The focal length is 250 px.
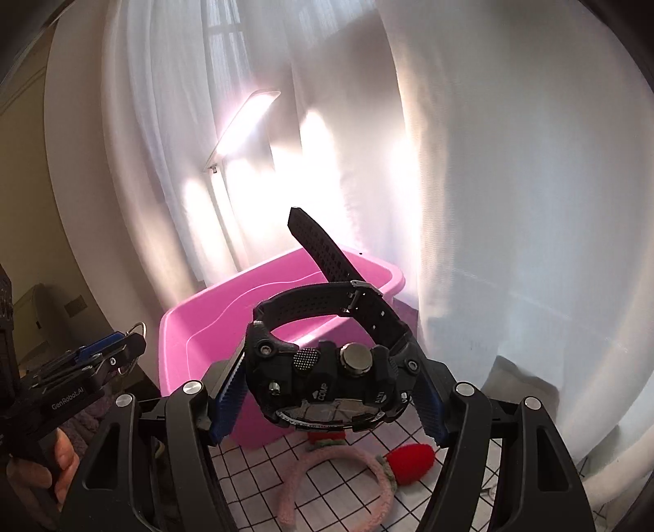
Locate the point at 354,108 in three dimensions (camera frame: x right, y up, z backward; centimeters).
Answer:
(3.7, 24.2, -29.6)

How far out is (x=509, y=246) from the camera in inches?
7.04

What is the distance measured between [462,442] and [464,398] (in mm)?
19

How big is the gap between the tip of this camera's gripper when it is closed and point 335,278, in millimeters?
38

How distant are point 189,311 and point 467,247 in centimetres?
43.2

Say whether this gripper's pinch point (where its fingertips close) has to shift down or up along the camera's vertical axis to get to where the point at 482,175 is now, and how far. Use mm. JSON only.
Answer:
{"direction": "up", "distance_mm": 114}

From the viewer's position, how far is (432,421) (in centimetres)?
7.2

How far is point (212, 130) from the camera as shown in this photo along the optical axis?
46.3cm

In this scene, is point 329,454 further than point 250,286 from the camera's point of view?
No

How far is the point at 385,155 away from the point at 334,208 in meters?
0.127

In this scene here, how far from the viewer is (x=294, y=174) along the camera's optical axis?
0.486 m

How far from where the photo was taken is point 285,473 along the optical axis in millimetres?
275

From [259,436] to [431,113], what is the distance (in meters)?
0.426

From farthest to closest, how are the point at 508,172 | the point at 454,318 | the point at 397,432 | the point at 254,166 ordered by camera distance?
the point at 254,166 → the point at 397,432 → the point at 454,318 → the point at 508,172

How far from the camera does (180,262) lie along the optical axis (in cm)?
58.0

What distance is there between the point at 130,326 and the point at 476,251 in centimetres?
79.5

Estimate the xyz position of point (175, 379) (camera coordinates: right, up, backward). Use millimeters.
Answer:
(-191, -125, -257)

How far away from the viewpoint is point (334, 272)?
0.457 ft

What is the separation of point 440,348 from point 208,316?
38.7 cm

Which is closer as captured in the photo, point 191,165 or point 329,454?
point 329,454

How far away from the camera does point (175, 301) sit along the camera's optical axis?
53.6 centimetres

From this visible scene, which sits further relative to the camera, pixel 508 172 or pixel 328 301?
pixel 508 172

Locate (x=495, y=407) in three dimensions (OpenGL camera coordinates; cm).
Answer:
(5.8, -4.5, -6.5)

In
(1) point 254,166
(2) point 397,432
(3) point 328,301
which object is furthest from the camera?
(1) point 254,166

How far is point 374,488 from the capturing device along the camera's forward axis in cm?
23.8

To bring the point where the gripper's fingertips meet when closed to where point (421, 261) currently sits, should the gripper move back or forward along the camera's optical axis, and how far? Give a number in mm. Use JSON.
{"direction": "forward", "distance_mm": 122}

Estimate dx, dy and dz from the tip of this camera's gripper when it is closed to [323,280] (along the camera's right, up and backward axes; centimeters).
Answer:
(-1.2, 3.3, -40.2)
